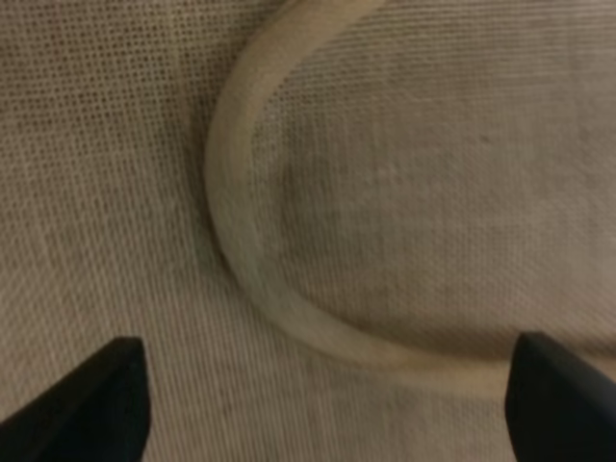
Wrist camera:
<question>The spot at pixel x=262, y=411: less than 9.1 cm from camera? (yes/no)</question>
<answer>No</answer>
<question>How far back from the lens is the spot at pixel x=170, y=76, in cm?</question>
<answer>17.7 cm</answer>
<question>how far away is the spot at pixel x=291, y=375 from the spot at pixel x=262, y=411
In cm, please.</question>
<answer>1.6 cm</answer>
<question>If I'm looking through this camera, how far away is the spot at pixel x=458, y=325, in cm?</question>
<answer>20.6 cm</answer>
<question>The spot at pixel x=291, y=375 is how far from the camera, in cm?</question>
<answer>20.3 cm</answer>
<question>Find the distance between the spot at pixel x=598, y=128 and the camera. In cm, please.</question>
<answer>19.5 cm</answer>
